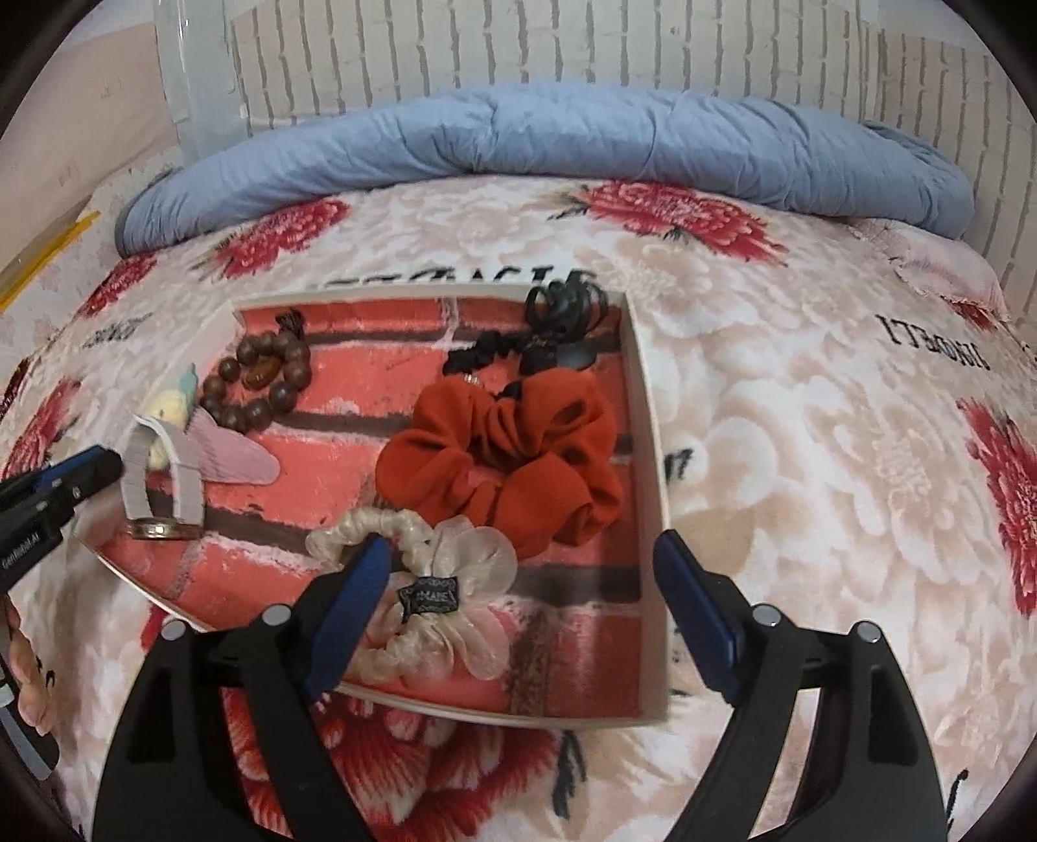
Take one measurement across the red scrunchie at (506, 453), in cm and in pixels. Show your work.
Actual span ≈ 9.8 cm
Edges: (374, 477), (611, 459)
Span in pixels = √((611 − 374)² + (477 − 459)²) = 238 px
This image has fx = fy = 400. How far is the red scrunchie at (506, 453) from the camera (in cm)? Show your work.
Distance = focal length × actual span / span in pixels = 400 × 9.8 / 238 = 16.5 cm
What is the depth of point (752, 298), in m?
0.28
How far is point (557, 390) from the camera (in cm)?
16.6
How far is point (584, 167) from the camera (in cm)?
50.4
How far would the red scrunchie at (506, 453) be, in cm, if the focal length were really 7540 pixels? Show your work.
Distance = focal length × actual span / span in pixels = 7540 × 9.8 / 238 = 310.5 cm
